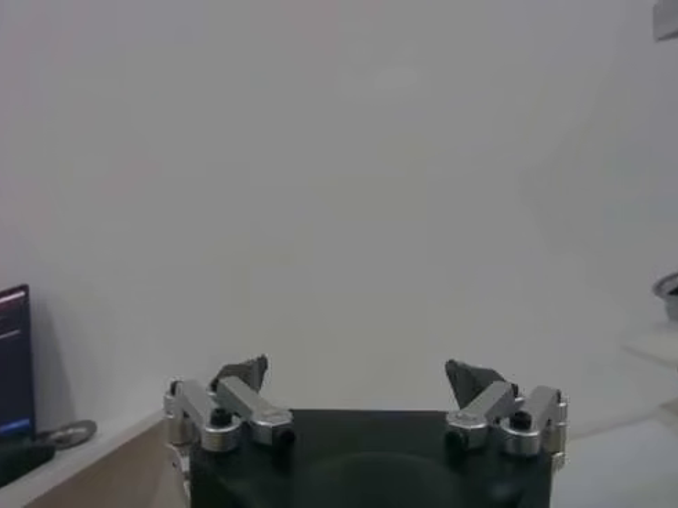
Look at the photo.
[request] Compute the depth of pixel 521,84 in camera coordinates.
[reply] around 26.7 in
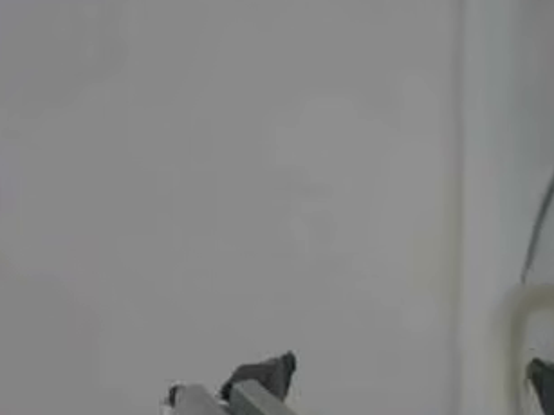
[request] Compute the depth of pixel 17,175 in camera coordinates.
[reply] around 23.8 in
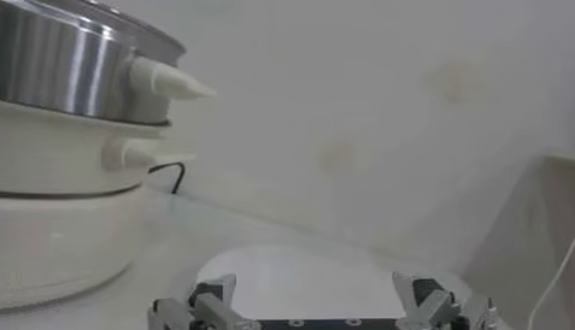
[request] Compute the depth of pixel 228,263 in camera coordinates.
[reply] around 16.5 in
